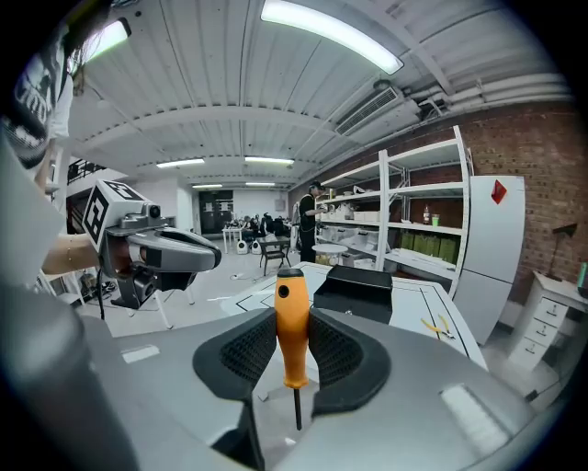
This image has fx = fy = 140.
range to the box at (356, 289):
18.9 in
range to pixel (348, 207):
98.7 in
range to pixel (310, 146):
124.8 in
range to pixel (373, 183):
95.6 in
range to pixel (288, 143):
119.6 in
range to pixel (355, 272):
21.7 in
